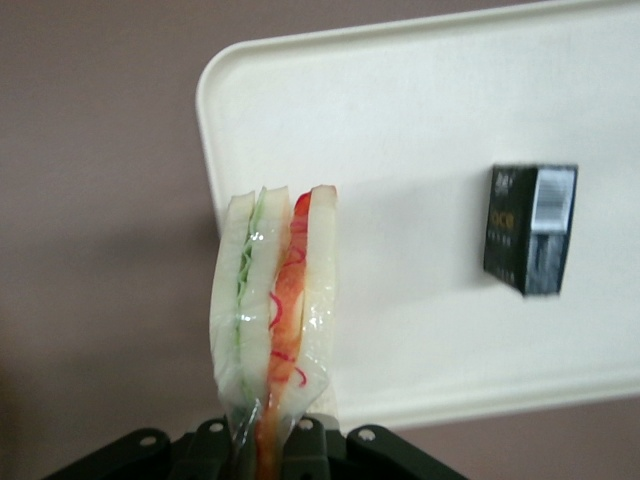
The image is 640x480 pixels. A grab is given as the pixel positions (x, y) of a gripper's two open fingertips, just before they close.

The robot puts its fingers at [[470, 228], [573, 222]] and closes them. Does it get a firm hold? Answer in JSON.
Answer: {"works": true}

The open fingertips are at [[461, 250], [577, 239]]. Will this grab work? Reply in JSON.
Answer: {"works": true}

